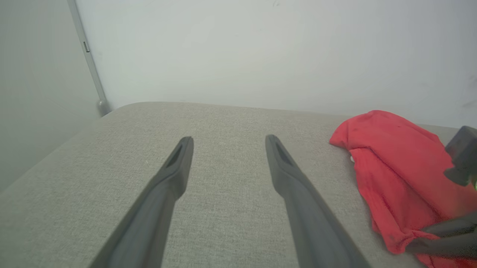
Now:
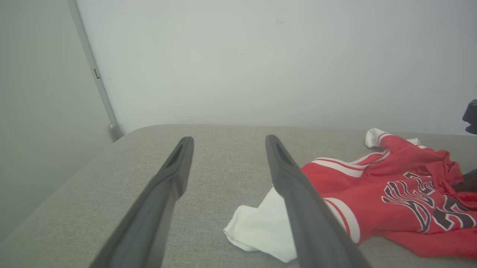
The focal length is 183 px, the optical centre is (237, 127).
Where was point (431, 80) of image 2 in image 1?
[418, 74]
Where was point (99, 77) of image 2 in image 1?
[88, 51]
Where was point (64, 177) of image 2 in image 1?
[51, 150]
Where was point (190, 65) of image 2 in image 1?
[184, 43]
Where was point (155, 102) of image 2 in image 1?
[146, 80]
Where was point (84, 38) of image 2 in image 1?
[74, 8]
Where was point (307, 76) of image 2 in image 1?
[300, 61]
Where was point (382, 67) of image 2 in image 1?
[372, 58]
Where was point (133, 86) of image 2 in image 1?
[124, 63]
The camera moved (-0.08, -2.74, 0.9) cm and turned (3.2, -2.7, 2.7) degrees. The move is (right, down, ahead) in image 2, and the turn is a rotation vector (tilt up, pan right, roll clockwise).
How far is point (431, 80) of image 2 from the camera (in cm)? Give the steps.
In image 1: (418, 74)
Lens distortion: too large to triangulate
Depth by eye ≈ 55.2 cm
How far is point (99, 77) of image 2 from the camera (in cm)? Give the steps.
In image 1: (88, 51)
Lens distortion: small
Without the rotation = (88, 51) rotated by (-3.2, 2.7, -2.7) degrees = (102, 72)
Parallax in y = 72 - 77 = -5 px, too small to triangulate
Depth by eye ≈ 66.7 cm
